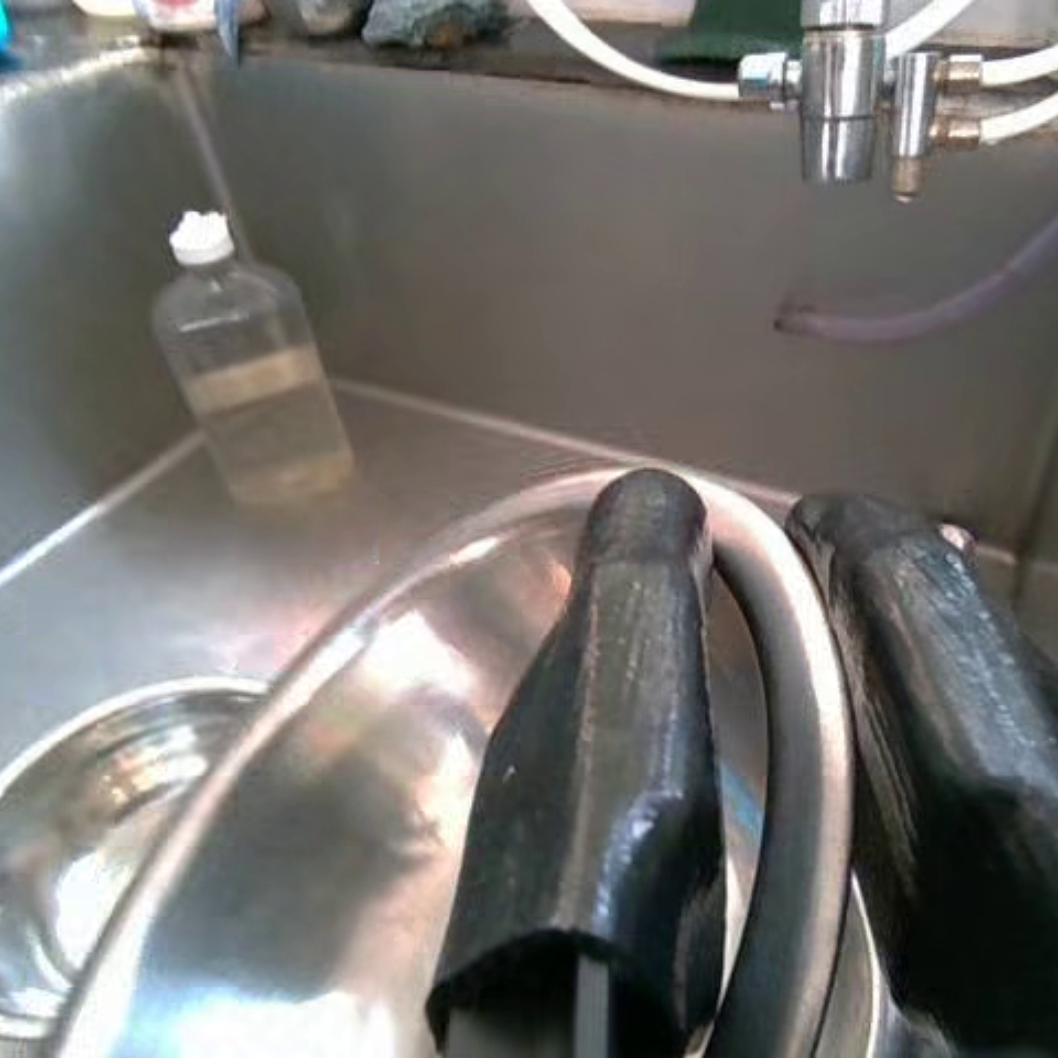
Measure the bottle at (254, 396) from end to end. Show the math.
Real size ≈ 16.6 cm
Edges: (195, 215), (289, 499)
Apparent size = √((289 - 195)² + (499 - 215)²) = 299 px
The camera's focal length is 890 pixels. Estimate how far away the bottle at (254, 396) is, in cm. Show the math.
Depth = focal length × real size / apparent size = 890 × 16.6 / 299 = 49.4 cm
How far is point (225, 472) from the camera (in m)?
0.53
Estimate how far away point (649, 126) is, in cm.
40.0
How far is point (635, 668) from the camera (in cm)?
6.5
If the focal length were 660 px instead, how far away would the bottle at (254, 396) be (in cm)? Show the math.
Depth = focal length × real size / apparent size = 660 × 16.6 / 299 = 36.6 cm
